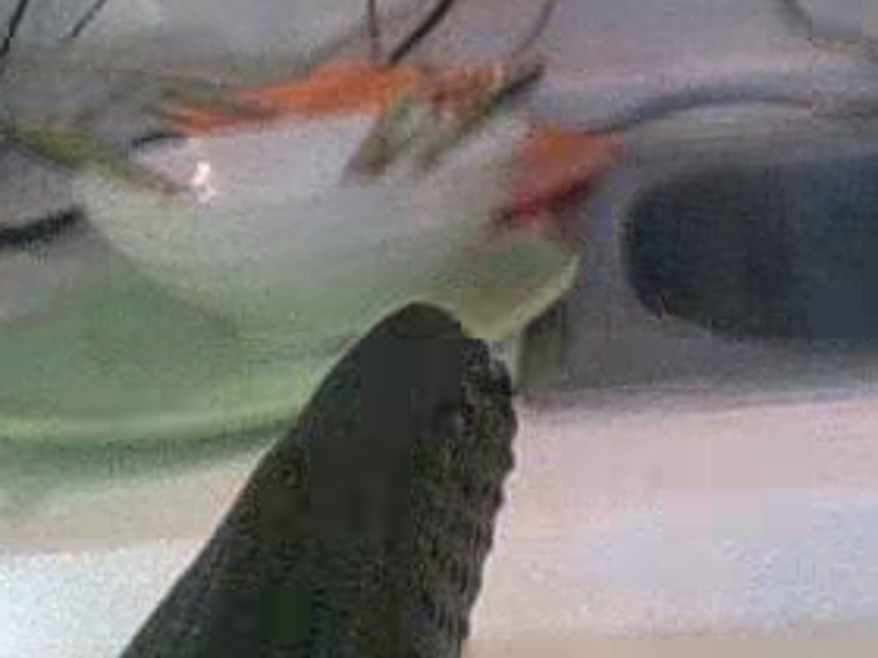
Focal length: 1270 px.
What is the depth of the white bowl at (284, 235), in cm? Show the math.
Real span ~ 12.4 cm
Edges: (129, 261), (506, 200)
Apparent span = sqrt((506 - 129)**2 + (261 - 200)**2) = 382 px
Distance from the camera = focal length * real span / apparent span = 1270 * 12.4 / 382 = 41.2 cm
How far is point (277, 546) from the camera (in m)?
0.070
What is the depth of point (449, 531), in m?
0.086
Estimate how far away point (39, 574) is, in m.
0.319
